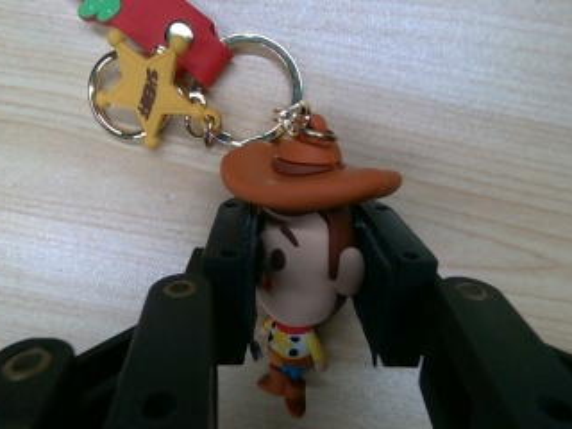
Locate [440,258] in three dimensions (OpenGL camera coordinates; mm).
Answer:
(43, -12, -111)

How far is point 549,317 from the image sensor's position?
0.113 metres

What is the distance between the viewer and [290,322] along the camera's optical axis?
0.285 ft

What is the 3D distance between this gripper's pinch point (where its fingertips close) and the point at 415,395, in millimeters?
58

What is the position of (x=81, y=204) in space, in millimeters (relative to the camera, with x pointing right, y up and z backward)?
(-59, 3, -108)

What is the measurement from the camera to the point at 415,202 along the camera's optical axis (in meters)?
0.110

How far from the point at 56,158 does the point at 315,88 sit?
76 millimetres

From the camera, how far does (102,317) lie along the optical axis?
11.1 centimetres

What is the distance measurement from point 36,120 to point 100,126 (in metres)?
0.019

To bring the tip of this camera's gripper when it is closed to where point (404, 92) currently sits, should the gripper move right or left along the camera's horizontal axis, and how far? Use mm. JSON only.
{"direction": "right", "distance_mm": 28}

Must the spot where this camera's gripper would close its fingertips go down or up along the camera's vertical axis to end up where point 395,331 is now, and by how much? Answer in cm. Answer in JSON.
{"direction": "down", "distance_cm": 1.7}

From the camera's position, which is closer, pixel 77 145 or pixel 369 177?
pixel 369 177

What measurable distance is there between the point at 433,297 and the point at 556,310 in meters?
0.065

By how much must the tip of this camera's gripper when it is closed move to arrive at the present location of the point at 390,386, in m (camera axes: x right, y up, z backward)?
(0.027, -0.044, -0.002)

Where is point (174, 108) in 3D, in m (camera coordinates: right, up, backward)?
(-0.028, 0.027, -0.097)

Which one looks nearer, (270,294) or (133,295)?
(270,294)

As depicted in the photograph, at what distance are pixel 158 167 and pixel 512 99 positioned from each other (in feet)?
0.325

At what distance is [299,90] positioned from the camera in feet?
0.346

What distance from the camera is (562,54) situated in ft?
0.351

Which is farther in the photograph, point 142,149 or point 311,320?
point 142,149

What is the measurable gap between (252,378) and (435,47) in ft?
0.332

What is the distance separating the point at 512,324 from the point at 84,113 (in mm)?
112

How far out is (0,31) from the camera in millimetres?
104

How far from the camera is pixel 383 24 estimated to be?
0.105 meters

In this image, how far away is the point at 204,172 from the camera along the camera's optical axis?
0.108m
